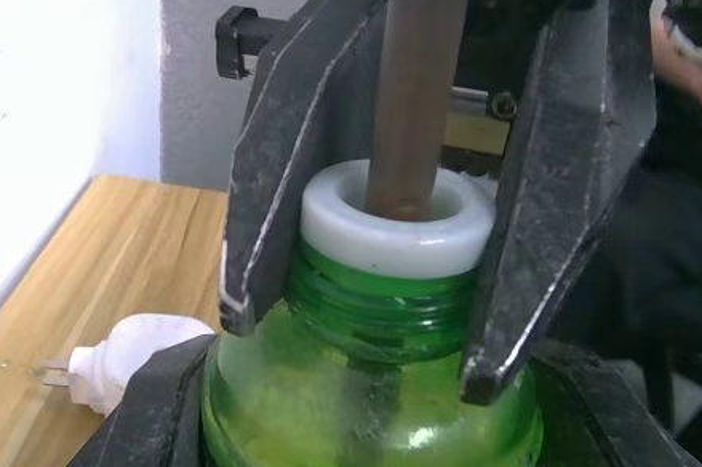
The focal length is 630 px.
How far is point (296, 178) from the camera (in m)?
0.07
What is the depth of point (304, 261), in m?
0.07
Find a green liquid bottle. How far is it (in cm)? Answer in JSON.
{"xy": [370, 463], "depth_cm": 6.5}
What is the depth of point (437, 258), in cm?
6.0
